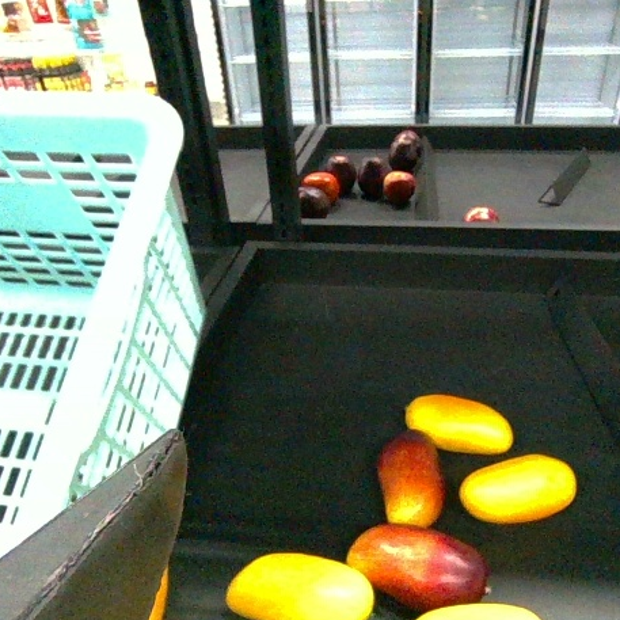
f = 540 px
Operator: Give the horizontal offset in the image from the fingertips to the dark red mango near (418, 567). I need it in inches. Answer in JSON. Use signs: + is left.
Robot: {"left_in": -1.5}
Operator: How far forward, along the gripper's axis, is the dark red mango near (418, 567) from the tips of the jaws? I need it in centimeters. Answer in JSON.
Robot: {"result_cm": 21.9}
